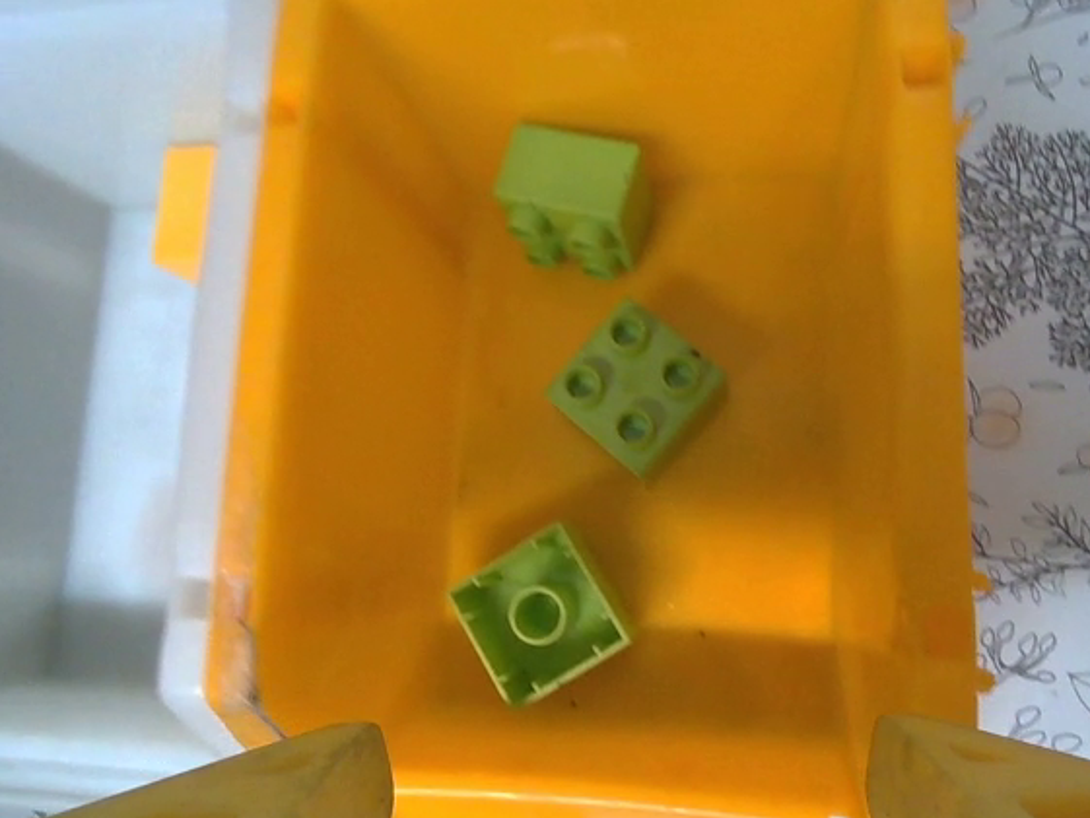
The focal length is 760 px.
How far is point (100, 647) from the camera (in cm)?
21.5
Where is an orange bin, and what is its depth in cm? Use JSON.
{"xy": [789, 568], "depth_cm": 18.5}
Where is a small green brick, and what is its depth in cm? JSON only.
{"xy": [638, 387], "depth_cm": 17.6}
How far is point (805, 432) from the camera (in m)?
0.19
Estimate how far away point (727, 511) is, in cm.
18.9
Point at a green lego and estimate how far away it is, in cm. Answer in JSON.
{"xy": [539, 613], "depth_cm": 17.4}
